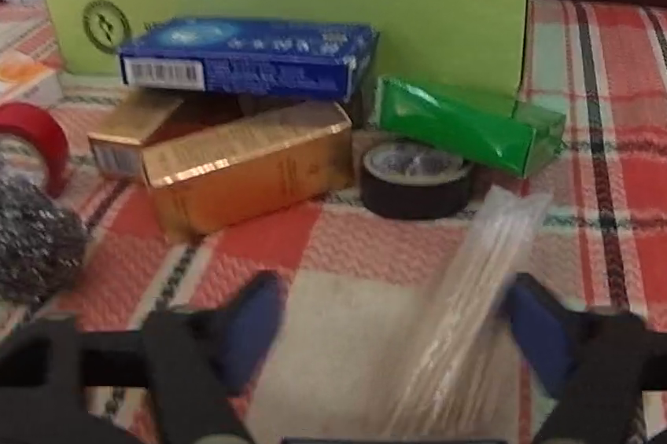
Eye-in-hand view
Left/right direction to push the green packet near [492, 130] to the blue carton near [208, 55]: left.
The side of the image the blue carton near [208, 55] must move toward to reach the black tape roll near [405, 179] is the right.
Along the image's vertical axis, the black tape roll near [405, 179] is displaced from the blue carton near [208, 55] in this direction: down.
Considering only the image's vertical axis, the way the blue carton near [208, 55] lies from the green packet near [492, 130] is up.
